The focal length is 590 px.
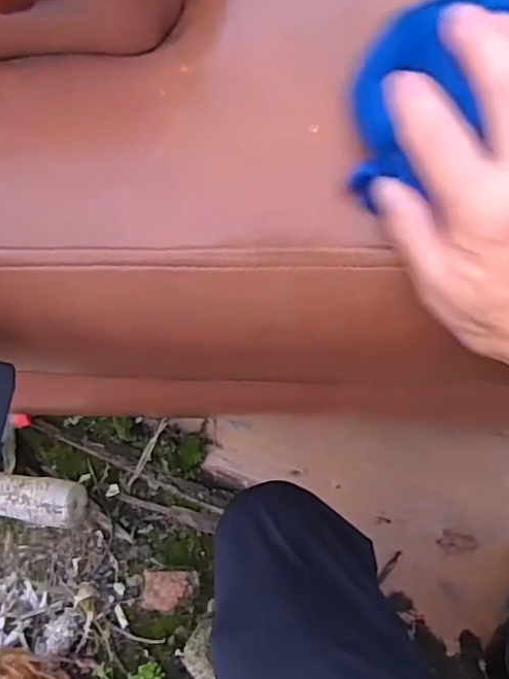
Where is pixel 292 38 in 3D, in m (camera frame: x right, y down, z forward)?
(0.017, -0.155, 0.356)

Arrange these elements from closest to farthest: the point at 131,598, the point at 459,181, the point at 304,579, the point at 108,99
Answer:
the point at 459,181
the point at 108,99
the point at 304,579
the point at 131,598

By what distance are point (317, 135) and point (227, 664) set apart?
16.46 inches

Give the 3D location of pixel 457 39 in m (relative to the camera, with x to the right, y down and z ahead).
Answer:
(0.090, -0.131, 0.309)

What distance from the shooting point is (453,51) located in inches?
12.16

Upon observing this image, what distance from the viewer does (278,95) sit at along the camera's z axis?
0.345 metres

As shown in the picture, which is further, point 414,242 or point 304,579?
point 304,579

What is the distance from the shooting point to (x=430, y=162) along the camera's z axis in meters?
0.298

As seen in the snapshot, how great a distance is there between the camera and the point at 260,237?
0.340m

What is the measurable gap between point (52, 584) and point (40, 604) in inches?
1.33

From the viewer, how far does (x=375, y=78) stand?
12.74 inches

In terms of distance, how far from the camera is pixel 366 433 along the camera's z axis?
0.848 m

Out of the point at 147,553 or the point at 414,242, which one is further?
the point at 147,553

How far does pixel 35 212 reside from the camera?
1.111 feet

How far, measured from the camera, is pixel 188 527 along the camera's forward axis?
0.813m

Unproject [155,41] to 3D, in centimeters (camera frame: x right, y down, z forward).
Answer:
(-5.5, -15.2, 34.6)

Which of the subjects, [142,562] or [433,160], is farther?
[142,562]

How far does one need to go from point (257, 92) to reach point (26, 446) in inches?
26.08

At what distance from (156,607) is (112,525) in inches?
5.48

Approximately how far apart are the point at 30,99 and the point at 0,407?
170 millimetres

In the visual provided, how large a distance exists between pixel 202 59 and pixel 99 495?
62.9cm

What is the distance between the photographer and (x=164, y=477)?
0.826 m

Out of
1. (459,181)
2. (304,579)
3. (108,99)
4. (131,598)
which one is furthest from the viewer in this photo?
(131,598)
